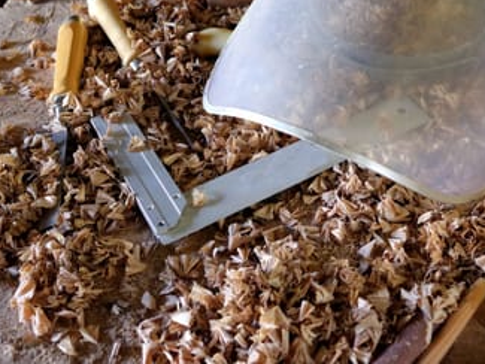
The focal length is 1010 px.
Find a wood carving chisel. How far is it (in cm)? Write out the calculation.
Position in the image: (63, 97)
Endpoints: (49, 227), (73, 15)
Apparent size = sqrt((73 - 49)**2 + (227 - 15)**2) = 213 px
Actual size ~ 23.3 cm
Distance from the camera = focal length * actual size / apparent size = 1010 * 23.3 / 213 = 110.5 cm
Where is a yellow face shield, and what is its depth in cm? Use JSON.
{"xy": [393, 36], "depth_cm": 93.8}
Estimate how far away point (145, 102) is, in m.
1.088
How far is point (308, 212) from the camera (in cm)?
99.0
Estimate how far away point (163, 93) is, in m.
1.092
